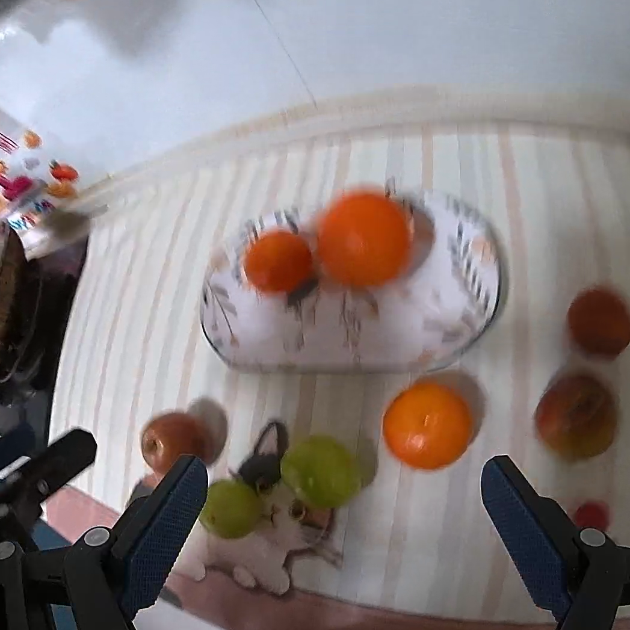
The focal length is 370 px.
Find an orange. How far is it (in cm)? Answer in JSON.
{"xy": [427, 425], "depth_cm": 24.0}
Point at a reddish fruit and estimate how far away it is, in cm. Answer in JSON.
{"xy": [172, 435], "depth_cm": 29.7}
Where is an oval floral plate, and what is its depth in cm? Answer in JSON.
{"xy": [420, 321], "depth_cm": 29.8}
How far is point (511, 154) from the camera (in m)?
0.31
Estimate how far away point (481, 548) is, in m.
0.25
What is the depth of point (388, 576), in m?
0.26
